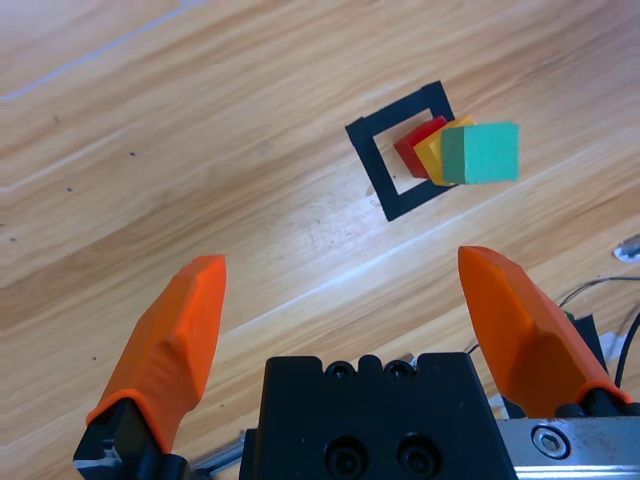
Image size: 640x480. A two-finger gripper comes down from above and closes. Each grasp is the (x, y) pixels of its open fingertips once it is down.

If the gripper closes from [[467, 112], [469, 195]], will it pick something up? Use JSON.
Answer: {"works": true}

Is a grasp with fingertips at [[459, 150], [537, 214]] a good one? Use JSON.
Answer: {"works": false, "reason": "finger_hits_object"}

